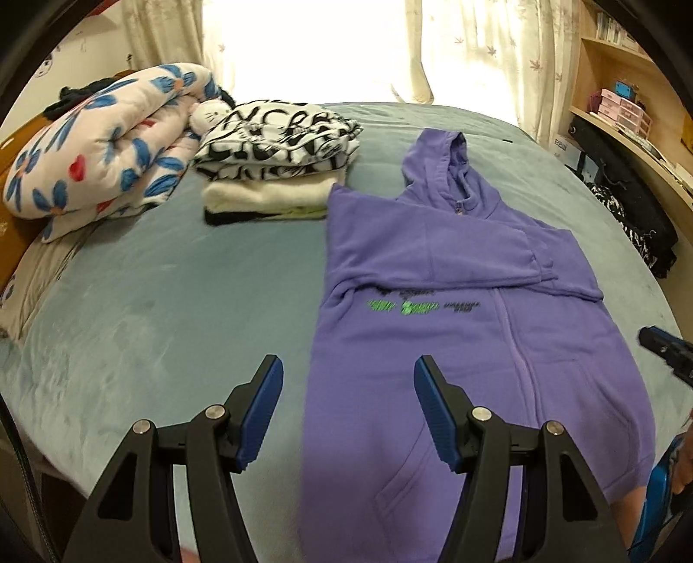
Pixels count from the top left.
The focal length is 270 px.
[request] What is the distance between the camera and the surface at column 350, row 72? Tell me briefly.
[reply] 907 millimeters.
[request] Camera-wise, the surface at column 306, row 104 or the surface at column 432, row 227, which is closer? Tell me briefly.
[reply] The surface at column 432, row 227 sits closer.
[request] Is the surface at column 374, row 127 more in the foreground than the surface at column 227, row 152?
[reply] No.
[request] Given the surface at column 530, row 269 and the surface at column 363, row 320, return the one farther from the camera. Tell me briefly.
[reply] The surface at column 530, row 269 is more distant.
